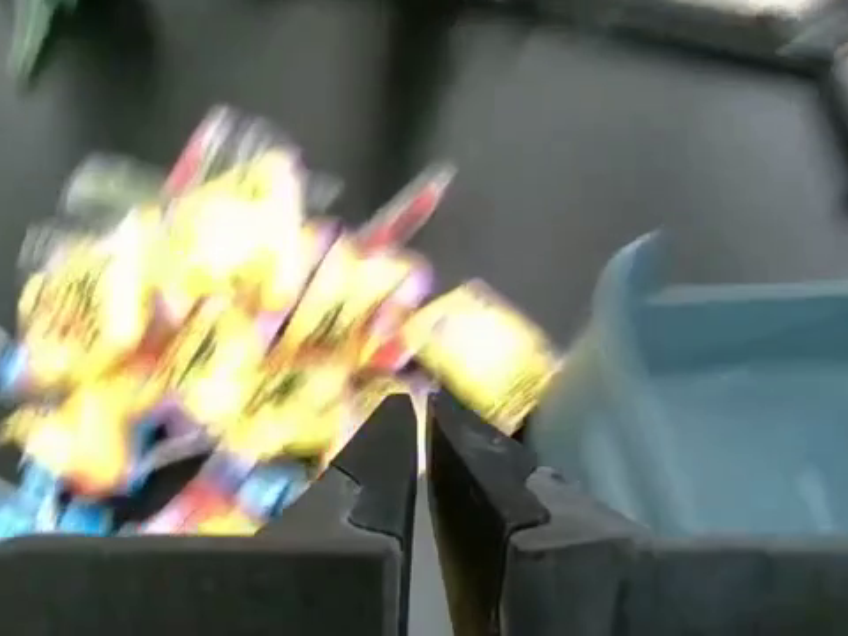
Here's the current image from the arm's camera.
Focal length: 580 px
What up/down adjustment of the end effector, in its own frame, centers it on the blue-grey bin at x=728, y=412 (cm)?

10.2 down

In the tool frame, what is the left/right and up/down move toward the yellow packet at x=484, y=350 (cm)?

5.4 right / 6.5 down

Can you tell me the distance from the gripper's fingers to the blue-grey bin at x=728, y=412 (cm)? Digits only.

28.2

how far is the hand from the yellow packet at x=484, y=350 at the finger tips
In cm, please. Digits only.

20.0

